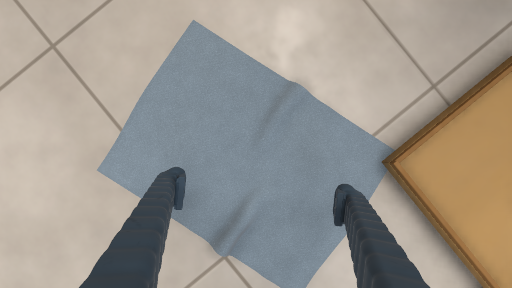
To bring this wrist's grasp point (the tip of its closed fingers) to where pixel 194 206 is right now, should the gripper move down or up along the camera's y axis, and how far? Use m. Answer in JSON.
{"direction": "down", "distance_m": 0.039}

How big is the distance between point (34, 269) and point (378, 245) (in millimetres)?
522

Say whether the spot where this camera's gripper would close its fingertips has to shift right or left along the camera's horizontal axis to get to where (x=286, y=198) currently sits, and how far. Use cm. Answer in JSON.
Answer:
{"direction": "right", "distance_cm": 4.6}

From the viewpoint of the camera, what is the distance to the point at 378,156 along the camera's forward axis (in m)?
0.37

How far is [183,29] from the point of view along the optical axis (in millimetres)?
372

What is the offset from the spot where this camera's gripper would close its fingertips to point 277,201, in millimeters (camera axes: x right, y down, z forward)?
(31, 31, 76)

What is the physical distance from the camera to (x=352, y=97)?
0.37 metres

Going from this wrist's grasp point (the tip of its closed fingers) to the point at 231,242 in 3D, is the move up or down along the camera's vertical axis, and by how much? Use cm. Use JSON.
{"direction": "down", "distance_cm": 9.2}

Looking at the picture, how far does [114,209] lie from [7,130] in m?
0.22

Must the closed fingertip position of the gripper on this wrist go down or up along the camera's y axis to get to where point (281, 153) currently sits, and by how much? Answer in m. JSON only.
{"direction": "up", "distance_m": 0.049}

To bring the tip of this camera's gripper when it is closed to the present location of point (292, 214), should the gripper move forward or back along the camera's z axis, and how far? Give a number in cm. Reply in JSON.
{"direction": "forward", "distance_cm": 7.6}

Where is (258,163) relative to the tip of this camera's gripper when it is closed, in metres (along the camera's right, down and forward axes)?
(0.000, -0.032, 0.076)

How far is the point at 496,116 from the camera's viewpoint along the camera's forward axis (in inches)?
13.76

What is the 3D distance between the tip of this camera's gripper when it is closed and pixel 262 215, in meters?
0.09

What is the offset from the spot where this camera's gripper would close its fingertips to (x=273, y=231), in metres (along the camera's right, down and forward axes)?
(0.025, 0.081, 0.076)

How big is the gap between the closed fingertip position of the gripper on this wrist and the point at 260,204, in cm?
7.7

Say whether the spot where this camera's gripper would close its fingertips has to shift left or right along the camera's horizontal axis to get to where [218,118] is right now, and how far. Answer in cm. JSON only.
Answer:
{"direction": "left", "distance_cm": 6.7}

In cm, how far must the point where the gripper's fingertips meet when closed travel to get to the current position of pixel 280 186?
8.4

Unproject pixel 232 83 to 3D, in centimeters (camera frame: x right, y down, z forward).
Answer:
(-3.9, -10.0, 37.2)

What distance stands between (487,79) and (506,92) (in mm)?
32
